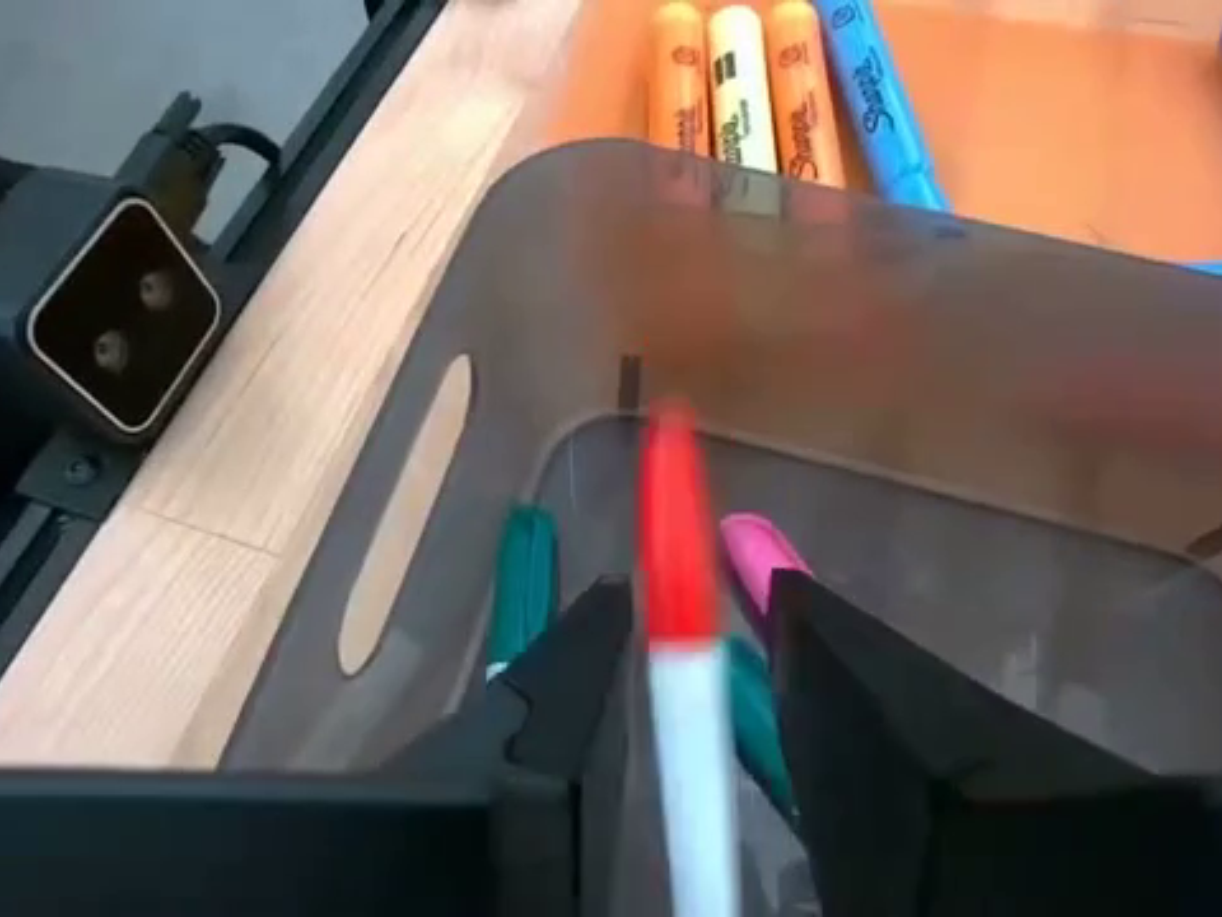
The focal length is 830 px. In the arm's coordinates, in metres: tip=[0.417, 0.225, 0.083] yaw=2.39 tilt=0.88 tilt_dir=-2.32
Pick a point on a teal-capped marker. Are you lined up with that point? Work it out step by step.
Teal-capped marker: at (525, 561)
Spot straight below the gripper: (668, 725)
Error right in the image ≈ -0.029 m
Error up in the image ≈ 0.030 m
Image right, in the arm's axes = (cos(yaw), sin(yaw)) = (cos(2.39), sin(2.39)) = (-0.731, 0.683)
Image up, in the arm's axes = (-sin(yaw), cos(yaw)) = (-0.683, -0.731)
Move = error right × image right + error up × image up = -0.029 × (-0.731, 0.683) + 0.030 × (-0.683, -0.731) = (0.001, -0.042) m
New position = tip + move = (0.417, 0.225) + (0.001, -0.042) = (0.418, 0.183) m
Distance to move = √(0.001² + (-0.042)²) = 0.042 m
Lined up (within 0.02 m)? 0.042 ≥ 0.02, so no
